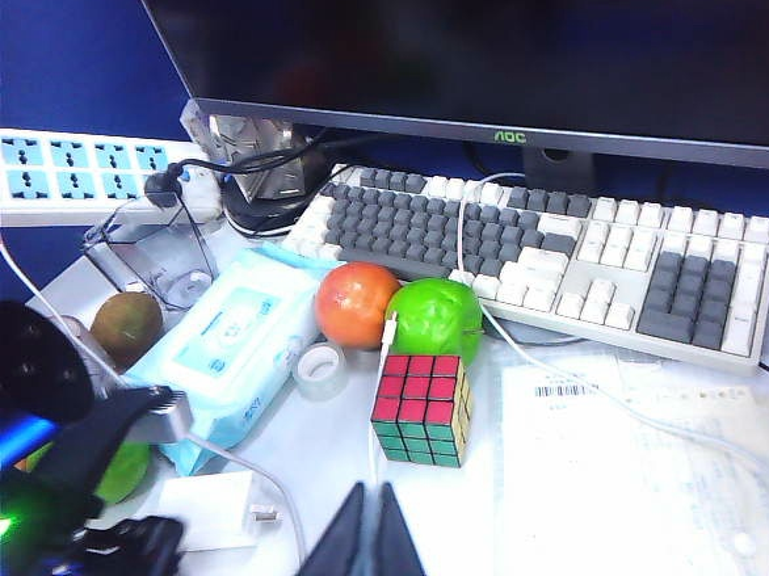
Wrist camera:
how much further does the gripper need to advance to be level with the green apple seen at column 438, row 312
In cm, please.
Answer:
30.4
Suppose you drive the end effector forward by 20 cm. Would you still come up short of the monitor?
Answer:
Yep
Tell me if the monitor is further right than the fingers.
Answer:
Yep
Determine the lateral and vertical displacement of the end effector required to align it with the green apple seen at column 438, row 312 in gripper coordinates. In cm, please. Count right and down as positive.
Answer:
(1.1, 19.1)
